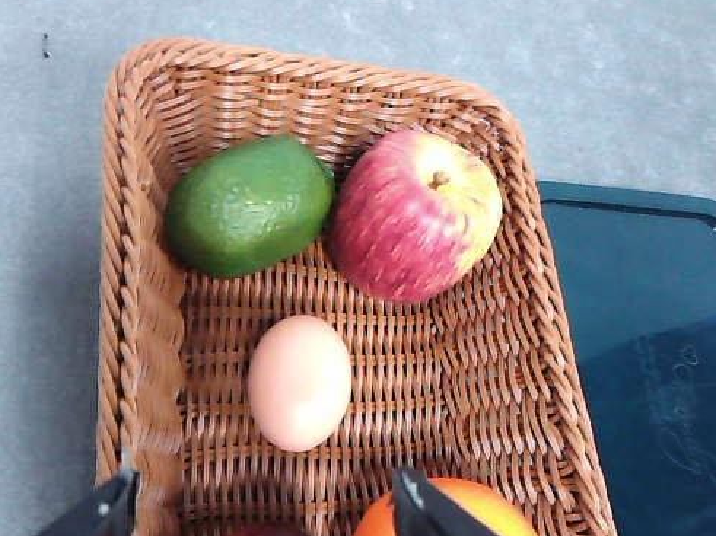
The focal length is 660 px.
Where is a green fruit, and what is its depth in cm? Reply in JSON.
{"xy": [250, 207], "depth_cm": 27.0}
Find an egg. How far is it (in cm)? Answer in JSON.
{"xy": [299, 385], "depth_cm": 26.7}
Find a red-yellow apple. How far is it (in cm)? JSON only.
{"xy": [419, 206], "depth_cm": 27.1}
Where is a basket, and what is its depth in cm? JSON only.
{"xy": [467, 392], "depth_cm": 31.6}
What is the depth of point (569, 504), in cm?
27.1
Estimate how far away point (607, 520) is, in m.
0.264
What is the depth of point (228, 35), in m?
0.382
